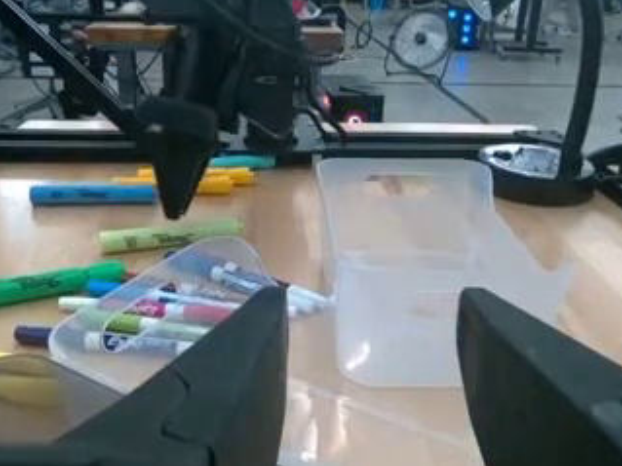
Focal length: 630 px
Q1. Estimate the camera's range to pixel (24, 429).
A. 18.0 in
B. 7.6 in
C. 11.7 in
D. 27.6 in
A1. C

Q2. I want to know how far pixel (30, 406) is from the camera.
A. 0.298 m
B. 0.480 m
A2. A

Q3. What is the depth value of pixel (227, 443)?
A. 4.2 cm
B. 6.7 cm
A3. B

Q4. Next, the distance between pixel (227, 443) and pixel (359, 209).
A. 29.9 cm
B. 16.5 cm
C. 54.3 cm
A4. C

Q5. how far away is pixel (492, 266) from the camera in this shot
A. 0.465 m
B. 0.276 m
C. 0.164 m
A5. A

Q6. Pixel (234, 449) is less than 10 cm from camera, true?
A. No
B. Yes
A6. B

